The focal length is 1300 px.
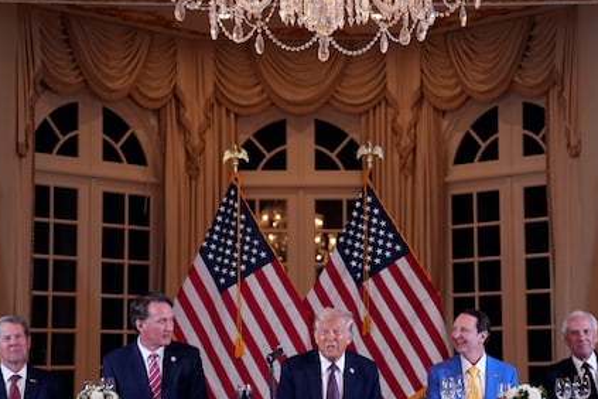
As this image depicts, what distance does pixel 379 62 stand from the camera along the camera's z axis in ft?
39.6

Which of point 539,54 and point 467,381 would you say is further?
point 539,54

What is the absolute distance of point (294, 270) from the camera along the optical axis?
1221cm

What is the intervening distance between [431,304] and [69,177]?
3729 millimetres

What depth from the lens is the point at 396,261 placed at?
9.86 metres

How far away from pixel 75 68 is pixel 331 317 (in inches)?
210

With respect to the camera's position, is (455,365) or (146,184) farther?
(146,184)

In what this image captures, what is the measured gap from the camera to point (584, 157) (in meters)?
11.0

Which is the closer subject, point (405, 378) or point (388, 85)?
point (405, 378)

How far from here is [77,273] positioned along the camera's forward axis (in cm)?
1155

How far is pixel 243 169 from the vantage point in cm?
1241

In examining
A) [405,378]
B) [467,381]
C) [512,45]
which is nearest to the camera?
[467,381]

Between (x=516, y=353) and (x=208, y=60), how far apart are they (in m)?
3.90

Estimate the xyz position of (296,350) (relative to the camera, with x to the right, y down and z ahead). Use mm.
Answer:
(-21, 1125, 9684)

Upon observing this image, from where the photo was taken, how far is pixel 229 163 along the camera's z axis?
39.9 feet

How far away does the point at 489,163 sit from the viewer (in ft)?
39.0

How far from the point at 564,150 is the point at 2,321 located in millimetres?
5823

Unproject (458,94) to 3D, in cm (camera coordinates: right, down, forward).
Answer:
(146, -96, 1181)

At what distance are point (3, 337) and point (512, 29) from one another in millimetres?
6150

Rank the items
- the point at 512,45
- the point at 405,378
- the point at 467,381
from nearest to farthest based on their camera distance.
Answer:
the point at 467,381, the point at 405,378, the point at 512,45

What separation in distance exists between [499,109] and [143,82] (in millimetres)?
3279

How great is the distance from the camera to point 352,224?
1008cm

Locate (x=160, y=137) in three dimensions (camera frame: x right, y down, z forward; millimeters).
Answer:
(-1281, -569, 12037)
